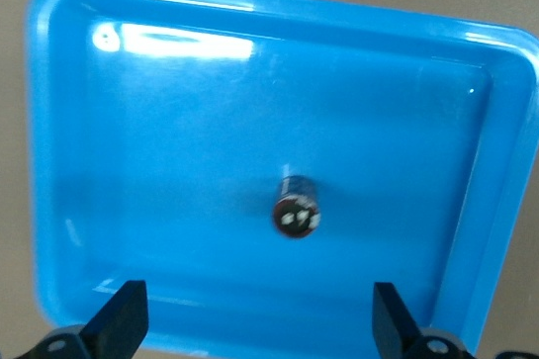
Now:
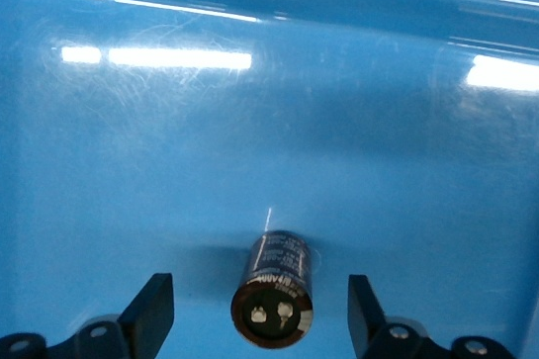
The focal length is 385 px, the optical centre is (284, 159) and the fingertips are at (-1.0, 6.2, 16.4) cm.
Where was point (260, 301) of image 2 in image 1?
[288, 211]
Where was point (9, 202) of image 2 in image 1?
[117, 161]
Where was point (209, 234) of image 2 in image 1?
[249, 179]
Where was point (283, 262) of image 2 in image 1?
[300, 190]
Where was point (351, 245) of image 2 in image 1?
[342, 183]
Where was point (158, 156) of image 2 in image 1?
[217, 129]
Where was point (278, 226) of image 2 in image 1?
[295, 173]
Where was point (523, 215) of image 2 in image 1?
[449, 162]
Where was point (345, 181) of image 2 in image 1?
[338, 141]
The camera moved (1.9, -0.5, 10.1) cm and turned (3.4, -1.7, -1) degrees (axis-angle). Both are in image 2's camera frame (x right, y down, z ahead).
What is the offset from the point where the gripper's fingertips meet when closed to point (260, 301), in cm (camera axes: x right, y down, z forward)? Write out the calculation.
Same point in image 1: (288, 211)
Lens distortion: small
With the camera's turn undone = (288, 211) rotated by (-3.4, 1.7, 1) degrees = (298, 235)
Disparity in y = 235 - 301 = -66 px
Pixels from centre = 235 - 159 = 76 px
Depth = (focal length * move down - pixels from centre * move ahead) / disparity = (385 * (-0.5) - 76 * 10.1) / (-66) = (-192.5 - 767.6) / (-66) = -960.1 / (-66) = 14.5 cm
Right of the camera = (x - centre x) * depth / focal length = (260 - 284) * 14.5 / 385 = -0.9 cm
Down from the camera = (y - centre y) * depth / focal length = (301 - 159) * 14.5 / 385 = 5.3 cm
From the fingertips = (right, down, depth) - fingertips = (-0.9, 5.3, 14.5) - (-1.0, 6.2, 16.4) = (0.1, -0.9, -1.9) cm
Between the fingers? maybe
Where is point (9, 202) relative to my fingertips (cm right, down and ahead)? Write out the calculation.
Same point in image 1: (117, 161)
Lens distortion: small
With the camera's turn undone = (117, 161) rotated by (-3.4, 1.7, 1) degrees = (130, 181)
Disparity in x = 130 - 9 = 121 px
Pixels from centre = 130 - 284 = -154 px
Depth = (focal length * move right - pixels from centre * move ahead) / disparity = (385 * 1.9 - (-154) * 10.1) / 121 = (731.5 - (-1555.4)) / 121 = 2286.9 / 121 = 18.9 cm
Right of the camera ~ -13.7 cm
Down from the camera ~ 2.1 cm
From the fingertips = (right, down, depth) - fingertips = (-13.7, 2.1, 18.9) - (-1.0, 6.2, 16.4) = (-12.7, -4.1, 2.5) cm
Between the fingers? no
